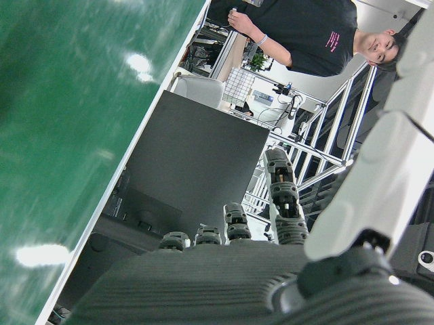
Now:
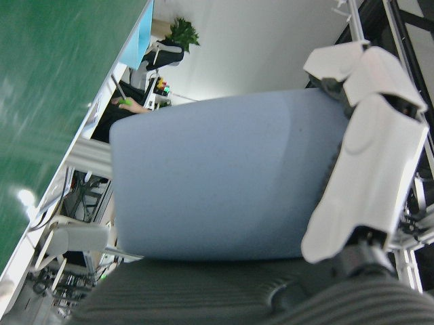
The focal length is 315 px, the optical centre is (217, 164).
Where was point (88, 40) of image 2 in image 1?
out of view
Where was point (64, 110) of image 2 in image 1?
out of view
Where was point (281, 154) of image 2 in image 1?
out of view
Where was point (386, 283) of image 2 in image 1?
on the gripper
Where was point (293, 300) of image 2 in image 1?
on the gripper
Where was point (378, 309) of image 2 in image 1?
on the gripper
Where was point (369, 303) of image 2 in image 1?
on the gripper
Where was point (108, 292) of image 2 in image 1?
on the gripper
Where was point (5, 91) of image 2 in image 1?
out of view
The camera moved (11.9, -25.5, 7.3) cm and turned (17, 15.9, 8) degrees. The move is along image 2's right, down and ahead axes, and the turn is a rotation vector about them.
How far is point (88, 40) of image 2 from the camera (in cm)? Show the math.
Same point in image 1: out of view, so can't triangulate
Depth by eye: about 39.3 cm
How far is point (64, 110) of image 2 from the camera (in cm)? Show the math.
Same point in image 1: out of view, so can't triangulate
Depth by eye: about 37.5 cm
